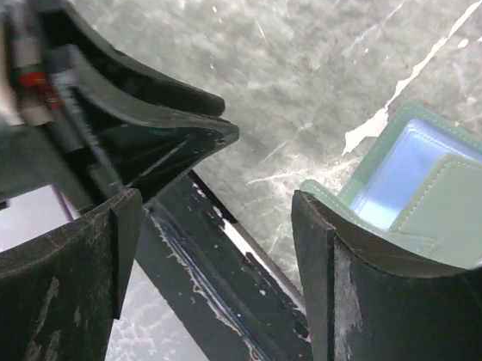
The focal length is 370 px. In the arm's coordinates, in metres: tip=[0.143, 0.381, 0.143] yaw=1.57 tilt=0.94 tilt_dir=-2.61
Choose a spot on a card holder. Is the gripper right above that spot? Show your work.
Card holder: pixel (437, 192)
Spot straight below the gripper: (331, 164)
Gap right in the image ≈ 0.072 m
Gap up in the image ≈ 0.000 m
Image right, in the arm's axes = (cos(yaw), sin(yaw)) = (cos(1.57), sin(1.57)) = (0.001, 1.000)
Image up, in the arm's axes = (-sin(yaw), cos(yaw)) = (-1.000, 0.001)
Move = gap right · image right + gap up · image up = 0.072 · (0.001, 1.000) + 0.000 · (-1.000, 0.001) = (0.000, 0.072) m
Target = tip + move = (0.143, 0.381) + (0.000, 0.072) = (0.143, 0.453) m
Distance to move = √(0.000² + 0.072²) = 0.072 m
Lined up (within 0.02 m)? 0.072 ≥ 0.02, so no
